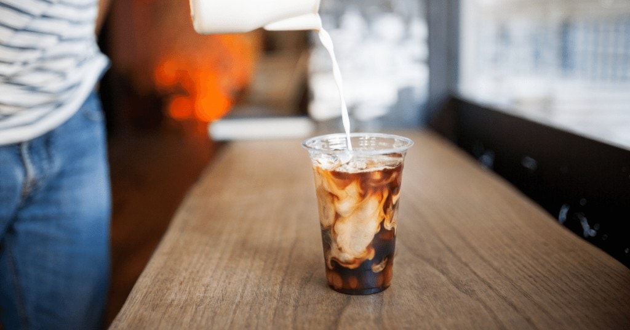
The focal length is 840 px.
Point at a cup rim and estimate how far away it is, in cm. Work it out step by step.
Pixel: (360, 151)
Edges: (302, 143), (413, 143)
Size in pixels = 413 - 302 = 111 px
True size ≈ 9.5 cm
Distance = focal length * true size / size in pixels = 840 * 9.5 / 111 = 71.9 cm
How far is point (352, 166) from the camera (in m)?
0.698
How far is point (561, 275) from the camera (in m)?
0.730
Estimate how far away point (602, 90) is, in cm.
104.9
